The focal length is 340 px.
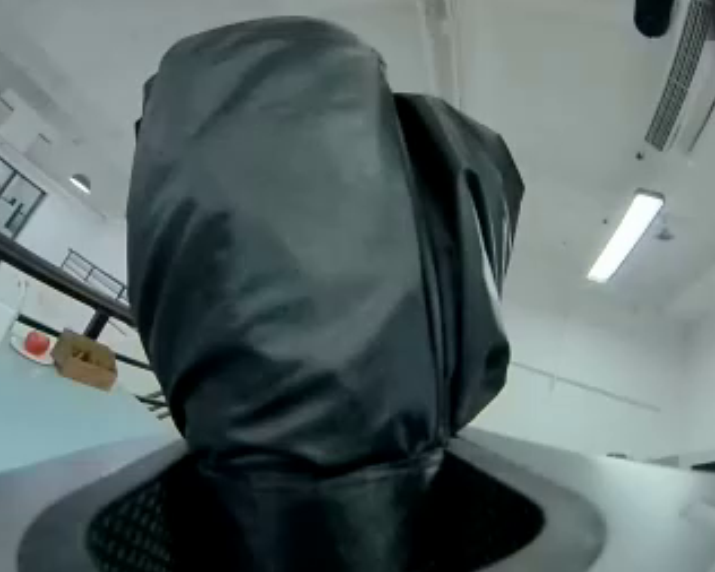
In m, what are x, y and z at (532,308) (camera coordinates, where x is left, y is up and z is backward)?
(-2.031, -0.278, -3.799)

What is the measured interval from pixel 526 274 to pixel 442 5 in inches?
122.08

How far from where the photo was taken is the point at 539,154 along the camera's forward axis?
2.684 m

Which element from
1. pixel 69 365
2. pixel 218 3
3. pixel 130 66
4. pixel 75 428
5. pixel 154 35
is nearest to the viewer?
pixel 75 428

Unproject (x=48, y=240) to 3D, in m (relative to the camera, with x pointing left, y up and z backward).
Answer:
(6.225, 0.830, -5.265)

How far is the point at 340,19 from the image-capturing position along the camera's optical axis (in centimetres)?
231.5

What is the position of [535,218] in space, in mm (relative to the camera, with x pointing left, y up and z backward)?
(-1919, 703, -3463)

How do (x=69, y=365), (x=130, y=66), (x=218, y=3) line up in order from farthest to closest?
(x=130, y=66) → (x=218, y=3) → (x=69, y=365)

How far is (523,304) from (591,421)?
1.488 metres

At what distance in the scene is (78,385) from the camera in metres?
0.865

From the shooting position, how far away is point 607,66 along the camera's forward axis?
174.2cm

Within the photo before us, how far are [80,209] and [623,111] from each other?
27.891 ft

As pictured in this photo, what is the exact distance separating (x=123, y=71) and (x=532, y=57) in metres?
4.873

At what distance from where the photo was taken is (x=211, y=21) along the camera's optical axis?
262.1 cm

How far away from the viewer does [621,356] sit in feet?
11.103

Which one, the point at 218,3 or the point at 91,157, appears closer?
the point at 218,3

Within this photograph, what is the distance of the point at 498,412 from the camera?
3479mm

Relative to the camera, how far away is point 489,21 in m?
1.823

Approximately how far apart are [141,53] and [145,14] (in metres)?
0.686

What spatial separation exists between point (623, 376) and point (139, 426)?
4.366 metres

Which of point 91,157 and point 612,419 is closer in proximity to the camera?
point 612,419

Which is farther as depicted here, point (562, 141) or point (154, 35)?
point (154, 35)

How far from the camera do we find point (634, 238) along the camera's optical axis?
2.259 meters
